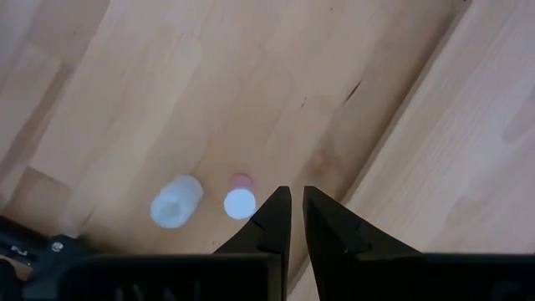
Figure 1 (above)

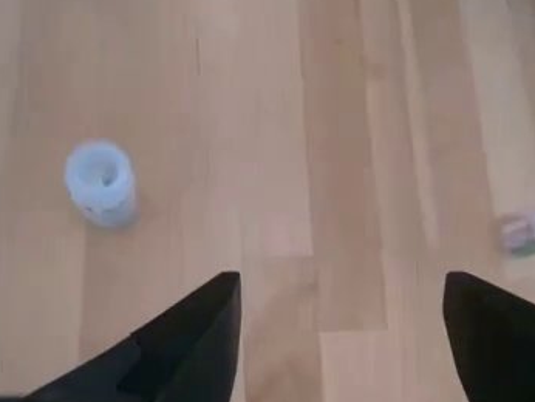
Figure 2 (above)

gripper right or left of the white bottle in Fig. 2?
right
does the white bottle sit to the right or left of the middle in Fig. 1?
left
